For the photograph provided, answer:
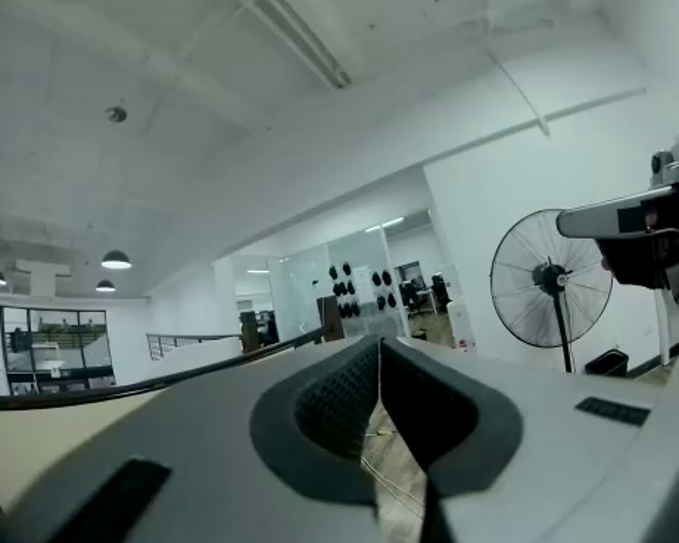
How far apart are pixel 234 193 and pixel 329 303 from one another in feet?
6.58

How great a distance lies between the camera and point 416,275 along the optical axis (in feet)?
18.09

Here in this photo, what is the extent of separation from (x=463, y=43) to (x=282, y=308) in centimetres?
526.8

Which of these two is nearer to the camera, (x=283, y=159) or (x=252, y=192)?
(x=283, y=159)

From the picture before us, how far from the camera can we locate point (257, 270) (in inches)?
187.23

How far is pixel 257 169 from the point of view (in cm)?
258.7

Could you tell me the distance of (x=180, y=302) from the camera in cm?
451.9

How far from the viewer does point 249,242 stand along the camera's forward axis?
2.84 m

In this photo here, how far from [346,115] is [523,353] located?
258.6 cm

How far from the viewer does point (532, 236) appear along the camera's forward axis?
947 millimetres

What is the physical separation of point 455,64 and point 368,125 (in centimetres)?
102.6

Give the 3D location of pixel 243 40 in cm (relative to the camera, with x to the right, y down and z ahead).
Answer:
(-101.2, -206.1, 135.2)

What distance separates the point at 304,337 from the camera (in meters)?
1.80

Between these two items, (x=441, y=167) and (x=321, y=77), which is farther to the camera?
(x=321, y=77)

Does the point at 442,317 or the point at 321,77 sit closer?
the point at 321,77

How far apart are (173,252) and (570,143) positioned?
5.87 m

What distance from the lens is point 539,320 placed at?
961mm

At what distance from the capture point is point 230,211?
2.89 meters

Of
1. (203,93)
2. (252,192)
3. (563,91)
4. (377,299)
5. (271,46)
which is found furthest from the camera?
(377,299)

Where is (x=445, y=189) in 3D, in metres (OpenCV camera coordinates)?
(0.803, -0.616, 1.482)

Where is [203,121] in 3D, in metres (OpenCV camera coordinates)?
(-1.825, -1.814, 2.287)

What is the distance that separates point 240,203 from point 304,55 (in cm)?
191.9

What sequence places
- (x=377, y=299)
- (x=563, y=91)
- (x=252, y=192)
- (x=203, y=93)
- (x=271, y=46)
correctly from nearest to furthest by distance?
(x=563, y=91) → (x=271, y=46) → (x=203, y=93) → (x=252, y=192) → (x=377, y=299)
